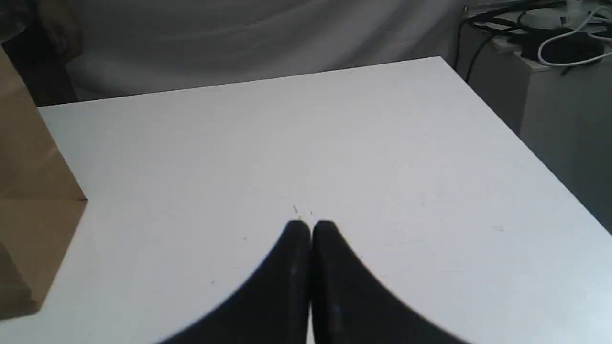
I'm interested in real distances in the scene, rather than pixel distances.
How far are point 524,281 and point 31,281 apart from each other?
1.189ft

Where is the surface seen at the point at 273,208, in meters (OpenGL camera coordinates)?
(-0.035, -0.058, -0.407)

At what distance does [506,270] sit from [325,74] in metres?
0.401

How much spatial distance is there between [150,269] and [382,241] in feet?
0.626

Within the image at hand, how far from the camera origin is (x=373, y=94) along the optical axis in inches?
23.02

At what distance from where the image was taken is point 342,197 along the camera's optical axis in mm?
412

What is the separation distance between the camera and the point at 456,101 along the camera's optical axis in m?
0.548

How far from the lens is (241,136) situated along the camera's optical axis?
0.520 m

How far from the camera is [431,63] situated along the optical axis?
2.141 feet

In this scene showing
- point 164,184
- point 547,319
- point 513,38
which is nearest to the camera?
point 547,319

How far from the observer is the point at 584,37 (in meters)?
0.909

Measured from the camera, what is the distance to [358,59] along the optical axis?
1.099 m

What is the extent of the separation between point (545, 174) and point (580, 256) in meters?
0.103

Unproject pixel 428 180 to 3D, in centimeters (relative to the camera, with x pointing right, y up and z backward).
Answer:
(11.4, -3.4, -42.2)

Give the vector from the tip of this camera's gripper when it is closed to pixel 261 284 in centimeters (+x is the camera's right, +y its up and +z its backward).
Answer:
(-0.9, 0.4, 4.0)

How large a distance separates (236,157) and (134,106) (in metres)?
0.224

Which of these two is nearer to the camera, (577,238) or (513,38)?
(577,238)

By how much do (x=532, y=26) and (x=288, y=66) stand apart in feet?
1.919

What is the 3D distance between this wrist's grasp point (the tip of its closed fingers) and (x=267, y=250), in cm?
25.2

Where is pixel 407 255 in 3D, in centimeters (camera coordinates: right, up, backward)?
(7.7, -8.7, -34.7)

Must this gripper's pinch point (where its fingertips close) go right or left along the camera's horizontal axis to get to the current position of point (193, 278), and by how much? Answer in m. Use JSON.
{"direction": "left", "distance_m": 0.092}

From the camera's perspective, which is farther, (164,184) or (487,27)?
(487,27)

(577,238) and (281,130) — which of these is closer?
(577,238)

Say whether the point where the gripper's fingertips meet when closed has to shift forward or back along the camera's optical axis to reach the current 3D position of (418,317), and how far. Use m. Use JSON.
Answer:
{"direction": "back", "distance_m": 0.050}

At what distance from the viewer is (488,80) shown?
1.056 m

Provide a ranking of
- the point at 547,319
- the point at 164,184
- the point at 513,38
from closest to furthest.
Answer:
the point at 547,319 → the point at 164,184 → the point at 513,38

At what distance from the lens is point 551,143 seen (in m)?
0.995
